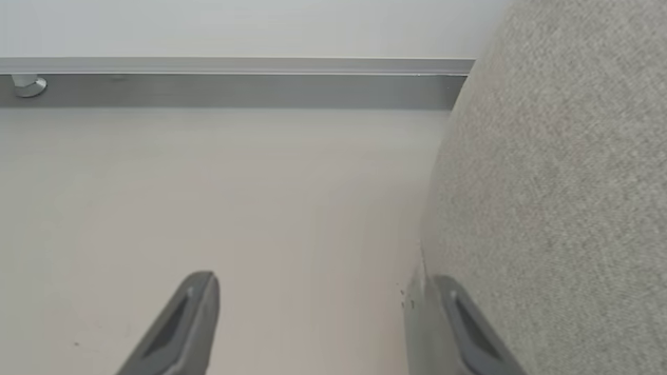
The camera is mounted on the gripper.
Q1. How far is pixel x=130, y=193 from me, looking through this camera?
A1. Approximately 21 inches.

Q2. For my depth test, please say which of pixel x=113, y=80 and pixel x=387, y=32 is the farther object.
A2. Pixel x=113, y=80, I'd say.

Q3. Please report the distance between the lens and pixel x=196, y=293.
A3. Pixel x=196, y=293 sits about 4 inches away.

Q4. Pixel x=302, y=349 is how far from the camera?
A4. Depth: 16 inches.

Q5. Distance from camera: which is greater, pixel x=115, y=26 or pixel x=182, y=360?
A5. Pixel x=115, y=26 is further.

